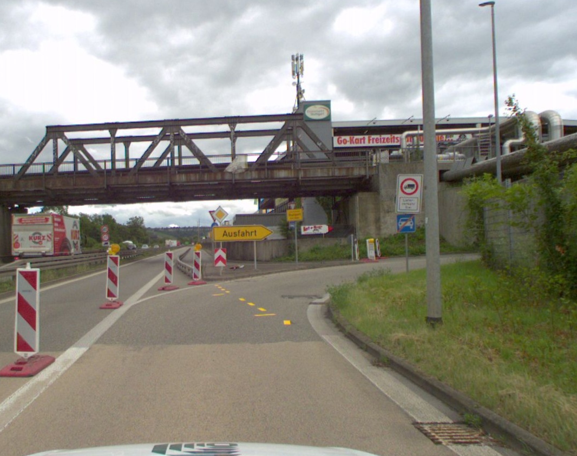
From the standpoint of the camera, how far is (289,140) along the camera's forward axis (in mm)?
48886

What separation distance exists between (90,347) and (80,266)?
20.6 metres

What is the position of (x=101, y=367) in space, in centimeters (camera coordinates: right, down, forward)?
(-237, 173, 623)

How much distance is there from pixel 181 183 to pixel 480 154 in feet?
73.9

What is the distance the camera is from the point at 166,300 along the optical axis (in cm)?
1366

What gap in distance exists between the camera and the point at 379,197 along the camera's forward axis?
4130cm

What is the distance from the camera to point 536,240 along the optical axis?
42.4 feet

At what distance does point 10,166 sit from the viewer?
134 ft

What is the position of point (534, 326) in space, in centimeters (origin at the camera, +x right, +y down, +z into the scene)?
(332, 138, 816)

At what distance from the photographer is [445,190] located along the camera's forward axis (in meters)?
39.2

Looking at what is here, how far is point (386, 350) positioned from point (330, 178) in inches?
1417

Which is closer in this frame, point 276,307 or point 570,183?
point 570,183

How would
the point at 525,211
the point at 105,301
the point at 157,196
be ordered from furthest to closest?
the point at 157,196 > the point at 105,301 > the point at 525,211

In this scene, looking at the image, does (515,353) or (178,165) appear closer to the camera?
(515,353)

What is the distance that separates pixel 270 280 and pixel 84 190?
25.6 m

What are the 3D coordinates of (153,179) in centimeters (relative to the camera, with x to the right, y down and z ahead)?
(-1075, -376, 3977)

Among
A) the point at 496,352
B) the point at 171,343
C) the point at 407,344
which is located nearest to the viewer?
the point at 496,352

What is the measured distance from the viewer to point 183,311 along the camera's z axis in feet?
38.3

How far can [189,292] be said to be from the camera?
16180mm

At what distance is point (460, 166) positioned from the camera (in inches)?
1567

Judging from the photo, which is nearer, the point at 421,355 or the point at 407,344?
the point at 421,355

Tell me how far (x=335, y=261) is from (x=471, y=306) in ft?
66.5

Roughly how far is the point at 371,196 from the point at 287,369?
117 feet
